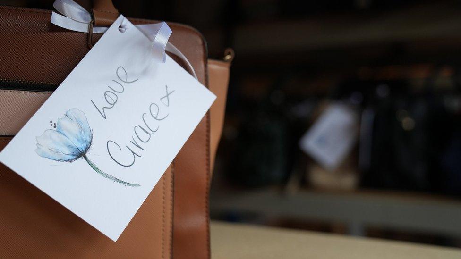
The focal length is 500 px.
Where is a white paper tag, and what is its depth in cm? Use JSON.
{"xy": [331, 136], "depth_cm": 117.2}
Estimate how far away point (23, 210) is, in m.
0.451
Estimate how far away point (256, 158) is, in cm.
119.0
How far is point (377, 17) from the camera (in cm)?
114.6
